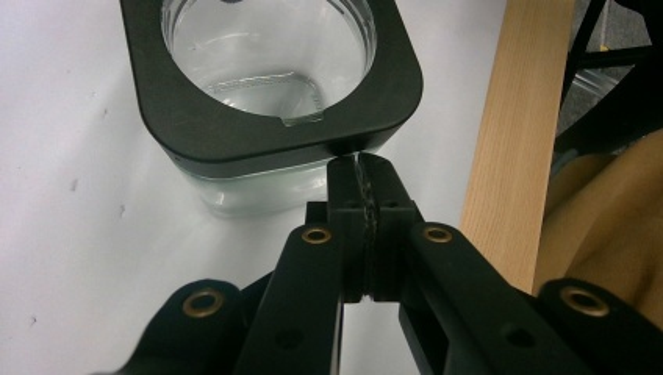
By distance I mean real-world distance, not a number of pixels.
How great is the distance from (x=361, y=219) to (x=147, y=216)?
0.116 meters

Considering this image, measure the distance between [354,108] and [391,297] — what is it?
0.157ft

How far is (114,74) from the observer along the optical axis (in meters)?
0.160

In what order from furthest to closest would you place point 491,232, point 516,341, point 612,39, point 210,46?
point 612,39, point 491,232, point 210,46, point 516,341

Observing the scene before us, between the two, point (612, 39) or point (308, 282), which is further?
point (612, 39)

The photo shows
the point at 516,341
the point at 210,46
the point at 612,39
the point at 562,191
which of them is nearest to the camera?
the point at 516,341

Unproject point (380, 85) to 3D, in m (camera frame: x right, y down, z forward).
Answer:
(0.013, -0.028, 0.092)

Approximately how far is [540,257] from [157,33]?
0.764 feet

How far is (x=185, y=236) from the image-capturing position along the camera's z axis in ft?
0.486

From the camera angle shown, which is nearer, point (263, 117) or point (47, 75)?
point (263, 117)

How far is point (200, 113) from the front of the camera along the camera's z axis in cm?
8.0

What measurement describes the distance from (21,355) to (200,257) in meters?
0.070

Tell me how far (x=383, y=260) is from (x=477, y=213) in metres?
0.144

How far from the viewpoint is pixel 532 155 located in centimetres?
21.9

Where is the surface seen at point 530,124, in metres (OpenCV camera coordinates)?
(0.133, -0.042, 0.225)

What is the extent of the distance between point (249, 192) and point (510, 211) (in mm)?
154

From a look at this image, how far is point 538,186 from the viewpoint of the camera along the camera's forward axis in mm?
213

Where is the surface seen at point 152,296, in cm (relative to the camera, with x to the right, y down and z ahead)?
(-7.4, 4.5, 14.0)

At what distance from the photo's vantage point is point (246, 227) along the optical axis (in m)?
0.155

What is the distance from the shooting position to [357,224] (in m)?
0.071

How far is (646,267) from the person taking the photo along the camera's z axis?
18.4 centimetres

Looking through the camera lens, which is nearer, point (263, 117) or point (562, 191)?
point (263, 117)

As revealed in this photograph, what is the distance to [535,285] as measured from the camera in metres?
0.204
